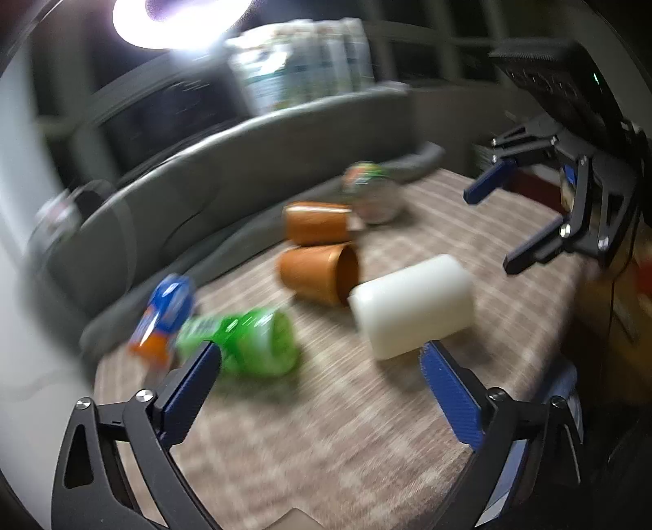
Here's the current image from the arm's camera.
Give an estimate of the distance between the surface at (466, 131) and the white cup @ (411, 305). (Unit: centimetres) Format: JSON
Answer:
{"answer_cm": 70.9}
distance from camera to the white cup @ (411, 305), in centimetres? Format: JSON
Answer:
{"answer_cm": 18.2}
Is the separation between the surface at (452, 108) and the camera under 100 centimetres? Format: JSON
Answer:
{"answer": true}
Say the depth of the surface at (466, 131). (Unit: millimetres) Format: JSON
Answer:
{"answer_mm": 584}
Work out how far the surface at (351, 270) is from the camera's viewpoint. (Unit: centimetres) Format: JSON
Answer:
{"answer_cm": 29.5}
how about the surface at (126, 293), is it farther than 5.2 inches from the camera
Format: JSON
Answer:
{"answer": true}
